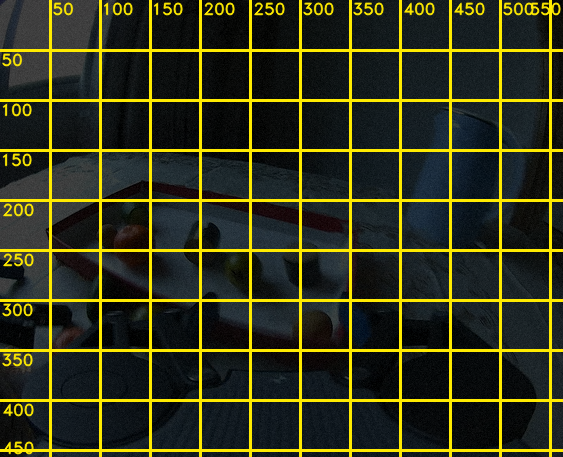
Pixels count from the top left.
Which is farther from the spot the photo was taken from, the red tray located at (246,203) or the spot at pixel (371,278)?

red tray located at (246,203)

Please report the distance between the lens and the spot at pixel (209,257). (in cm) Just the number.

24.8

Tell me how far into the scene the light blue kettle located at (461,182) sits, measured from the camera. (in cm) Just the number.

34.4

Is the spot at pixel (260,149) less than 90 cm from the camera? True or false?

False.

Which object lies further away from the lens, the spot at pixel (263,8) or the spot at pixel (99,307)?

spot at pixel (263,8)

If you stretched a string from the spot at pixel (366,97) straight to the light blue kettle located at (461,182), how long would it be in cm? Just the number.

81.7

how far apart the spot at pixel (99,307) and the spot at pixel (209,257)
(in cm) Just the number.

11.6

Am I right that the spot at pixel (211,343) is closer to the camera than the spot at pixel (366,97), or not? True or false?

True.

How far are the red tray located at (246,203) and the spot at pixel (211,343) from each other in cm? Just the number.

19.7

